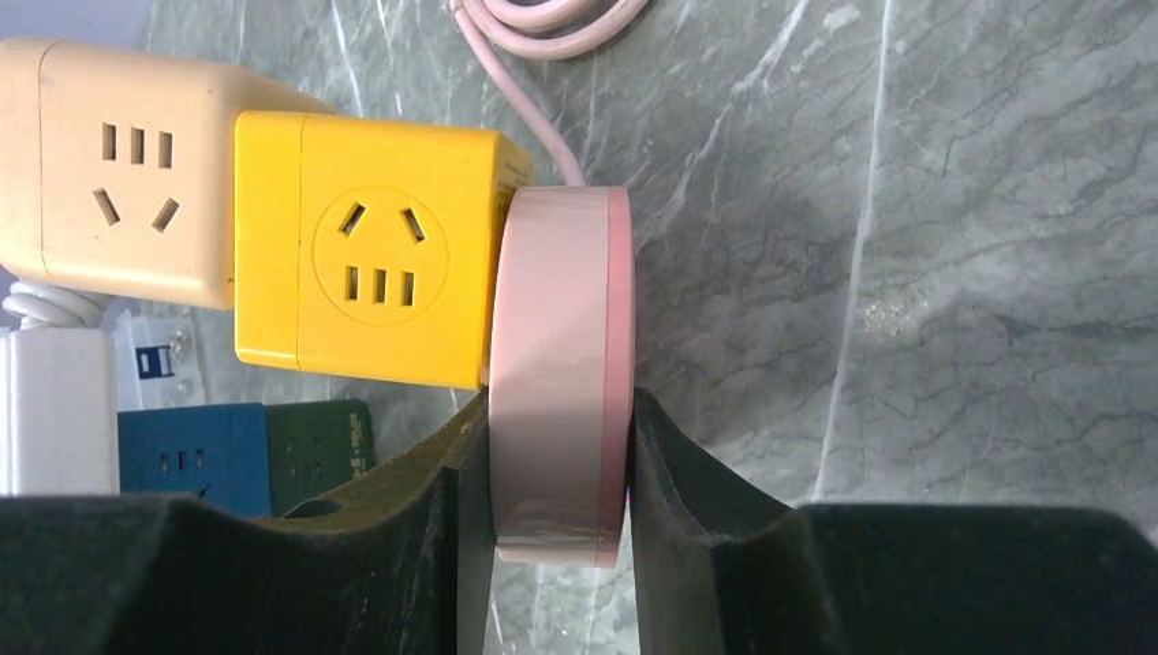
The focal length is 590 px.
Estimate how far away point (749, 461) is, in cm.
18.5
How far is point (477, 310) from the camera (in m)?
0.13
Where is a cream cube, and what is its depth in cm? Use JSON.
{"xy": [115, 171], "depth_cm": 13.2}
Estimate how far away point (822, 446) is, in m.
0.17
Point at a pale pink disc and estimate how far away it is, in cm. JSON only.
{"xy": [560, 300], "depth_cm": 12.0}
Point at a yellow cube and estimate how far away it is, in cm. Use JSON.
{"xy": [361, 268], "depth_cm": 12.9}
